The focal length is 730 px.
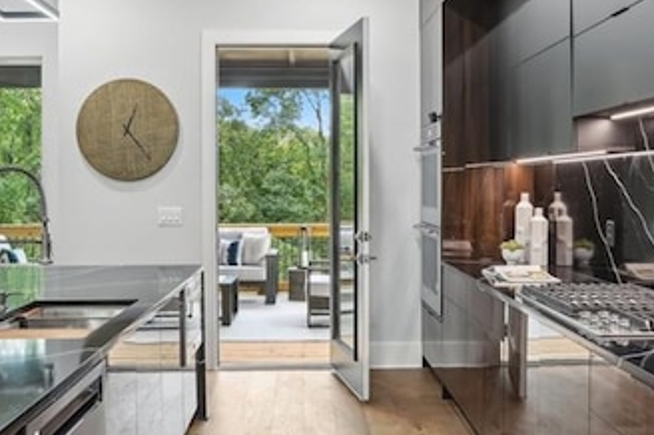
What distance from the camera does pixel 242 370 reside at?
5.07 meters

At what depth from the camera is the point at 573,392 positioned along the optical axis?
2.17 meters

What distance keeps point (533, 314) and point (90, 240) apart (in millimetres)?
3493

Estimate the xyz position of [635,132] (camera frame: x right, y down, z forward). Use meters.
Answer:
(1.22, -0.34, 2.84)

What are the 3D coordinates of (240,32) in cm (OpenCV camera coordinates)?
(-60, -128, 499)

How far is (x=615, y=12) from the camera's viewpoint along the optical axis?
8.01ft

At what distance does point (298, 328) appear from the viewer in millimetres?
6752

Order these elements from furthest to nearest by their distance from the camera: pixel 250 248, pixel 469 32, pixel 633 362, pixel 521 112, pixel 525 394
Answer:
pixel 250 248
pixel 469 32
pixel 521 112
pixel 525 394
pixel 633 362

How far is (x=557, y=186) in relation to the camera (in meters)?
3.77

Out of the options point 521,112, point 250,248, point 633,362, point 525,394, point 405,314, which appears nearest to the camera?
point 633,362

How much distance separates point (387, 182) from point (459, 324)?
1538mm

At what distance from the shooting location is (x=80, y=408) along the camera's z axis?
1.81 meters

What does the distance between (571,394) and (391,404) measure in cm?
220

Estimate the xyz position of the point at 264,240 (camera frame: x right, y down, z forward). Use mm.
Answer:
(-738, 263, 8661)

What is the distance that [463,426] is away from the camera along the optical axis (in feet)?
12.7

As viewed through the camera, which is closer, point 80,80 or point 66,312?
point 66,312

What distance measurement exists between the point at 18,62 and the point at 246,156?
4.17 m

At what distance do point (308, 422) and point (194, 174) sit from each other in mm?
1942

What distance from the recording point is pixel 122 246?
5076mm

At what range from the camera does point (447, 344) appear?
4.10 meters

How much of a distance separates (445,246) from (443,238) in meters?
0.05

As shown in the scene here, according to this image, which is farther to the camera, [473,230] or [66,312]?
[473,230]
